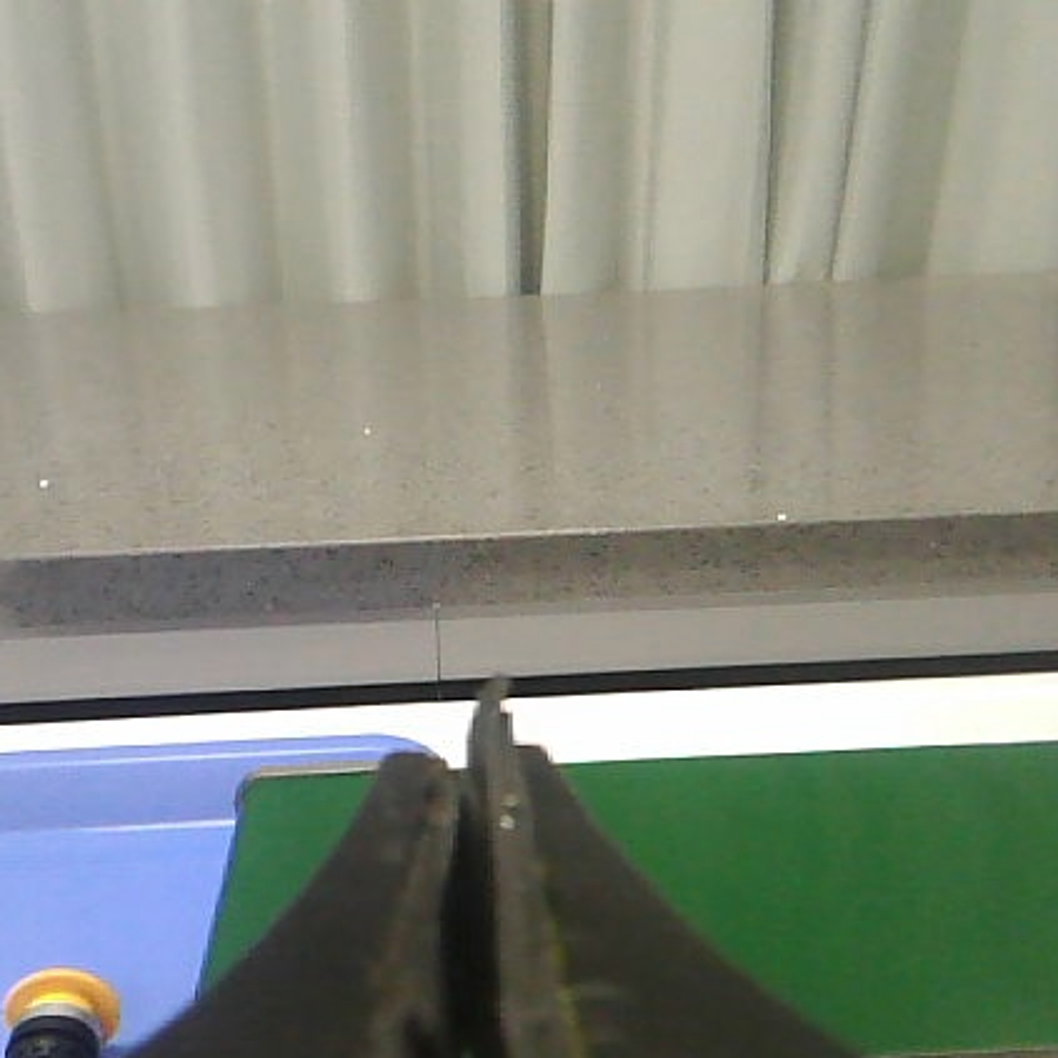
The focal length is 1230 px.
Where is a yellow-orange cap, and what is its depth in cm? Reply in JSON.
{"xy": [56, 986], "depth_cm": 41.4}
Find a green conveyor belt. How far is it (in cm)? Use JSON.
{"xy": [1046, 894], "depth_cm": 38.6}
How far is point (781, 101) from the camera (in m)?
1.070
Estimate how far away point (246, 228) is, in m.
1.113
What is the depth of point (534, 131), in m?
1.090
